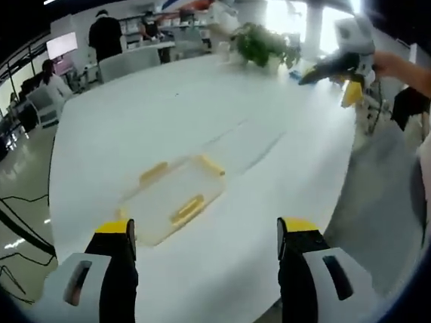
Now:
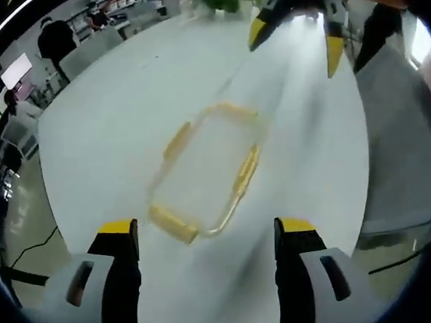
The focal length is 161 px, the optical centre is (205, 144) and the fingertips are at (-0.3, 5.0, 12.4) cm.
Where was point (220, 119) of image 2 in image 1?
[192, 168]
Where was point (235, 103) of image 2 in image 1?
[211, 159]
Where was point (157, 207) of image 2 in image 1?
[122, 211]
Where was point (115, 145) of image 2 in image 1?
[114, 157]
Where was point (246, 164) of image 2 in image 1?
[187, 207]
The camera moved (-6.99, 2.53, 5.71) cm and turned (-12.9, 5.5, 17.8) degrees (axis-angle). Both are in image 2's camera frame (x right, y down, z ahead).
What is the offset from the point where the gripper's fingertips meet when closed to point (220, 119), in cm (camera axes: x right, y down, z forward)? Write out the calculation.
Same point in image 1: (192, 168)
Lens distortion: small
Corrected for the turn = (192, 168) rotated by (12.9, -5.5, -17.8) degrees = (179, 137)
Disparity in x = 179 - 220 = -41 px
Pixels from centre = 179 - 205 = -26 px
Depth = (focal length * move right - pixels from centre * move ahead) / disparity = (161 * (-6.99) - (-26) * 5.71) / (-41) = (-1125.39 - (-148.46)) / (-41) = -976.93 / (-41) = 23.8 cm
Right of the camera = (x - centre x) * depth / focal length = (220 - 205) * 23.8 / 161 = 2.2 cm
Down from the camera = (y - centre y) * depth / focal length = (119 - 144) * 23.8 / 161 = -3.7 cm
Offset = (right, down, depth) - fingertips = (2.2, -3.7, 23.8) - (-0.3, 5.0, 12.4) = (2.5, -8.7, 11.4) cm
Would closing now pinch that exact spot? no
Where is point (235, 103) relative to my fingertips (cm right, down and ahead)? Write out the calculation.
Same point in image 1: (211, 159)
Lens distortion: small
Corrected for the turn = (211, 159) rotated by (12.9, -5.5, -17.8) degrees = (194, 123)
Disparity in x = 194 - 235 = -41 px
Pixels from centre = 194 - 205 = -11 px
Depth = (focal length * move right - pixels from centre * move ahead) / disparity = (161 * (-6.99) - (-11) * 5.71) / (-41) = (-1125.39 - (-62.81)) / (-41) = -1062.58 / (-41) = 25.9 cm
Right of the camera ~ 5.1 cm
Down from the camera ~ -6.8 cm
Offset = (right, down, depth) - fingertips = (5.1, -6.8, 25.9) - (-0.3, 5.0, 12.4) = (5.4, -11.8, 13.5) cm
Would closing now pinch that exact spot? no
